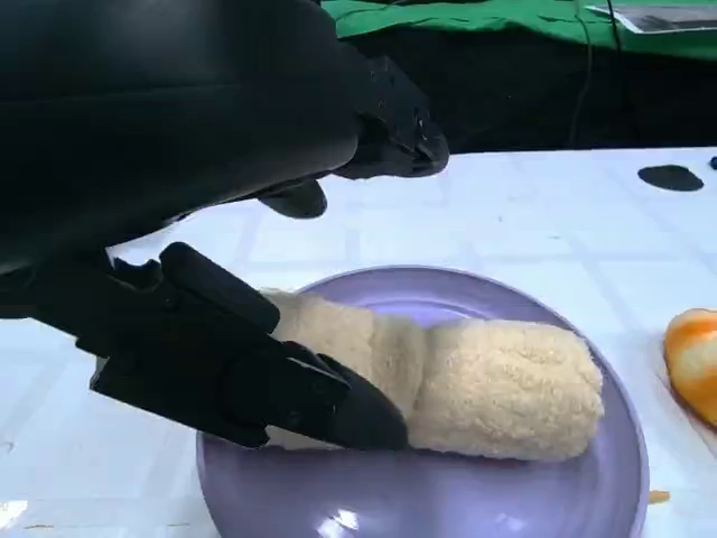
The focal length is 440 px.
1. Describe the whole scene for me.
A black robotic hand comes in from the left over a purple plate holding a soft beige item. The plate sits on a white surface, with part of an orange and white object at the right edge. Black and green material can be seen behind the table.
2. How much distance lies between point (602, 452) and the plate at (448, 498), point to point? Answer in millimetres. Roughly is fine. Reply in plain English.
Looks like 74 mm.
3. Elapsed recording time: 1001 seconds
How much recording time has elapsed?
The elapsed recording time is 1001 seconds.
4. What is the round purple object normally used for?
Serving or holding food
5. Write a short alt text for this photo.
A black robotic hand reaches over a fluffy beige item on a purple plate.
